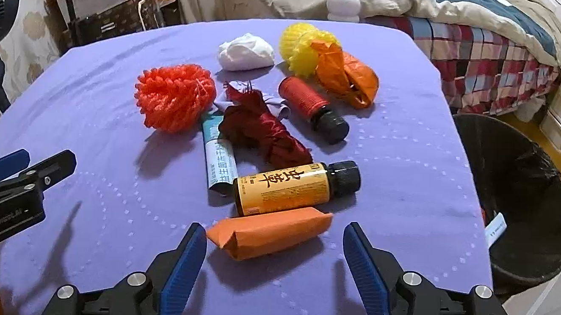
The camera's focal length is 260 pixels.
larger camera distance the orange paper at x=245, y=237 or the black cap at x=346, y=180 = The black cap
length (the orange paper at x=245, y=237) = 5.8 cm
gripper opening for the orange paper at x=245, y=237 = 2.0 cm
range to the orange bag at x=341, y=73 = 19.3 cm
